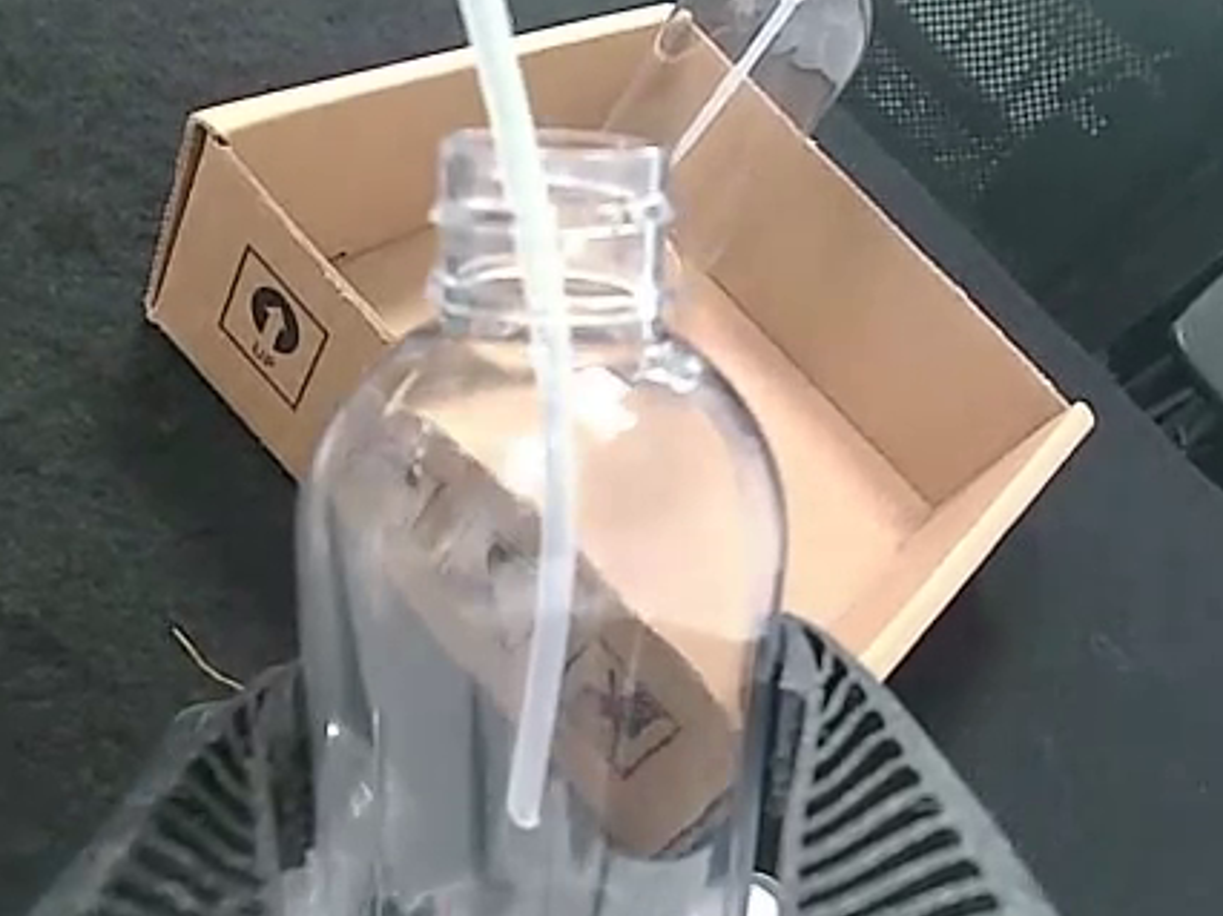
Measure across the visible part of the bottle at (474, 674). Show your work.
Actual size ≈ 4.1 cm
Edges: (308, 674), (756, 674)
Apparent size = 756 − 308 = 448 px
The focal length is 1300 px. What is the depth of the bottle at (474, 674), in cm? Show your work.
Depth = focal length × actual size ÷ apparent size = 1300 × 4.1 ÷ 448 = 11.9 cm
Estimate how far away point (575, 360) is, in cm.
11.4
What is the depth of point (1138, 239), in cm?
56.6
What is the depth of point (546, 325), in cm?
11.4
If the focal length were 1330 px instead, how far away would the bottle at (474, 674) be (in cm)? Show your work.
Depth = focal length × actual size ÷ apparent size = 1330 × 4.1 ÷ 448 = 12.2 cm
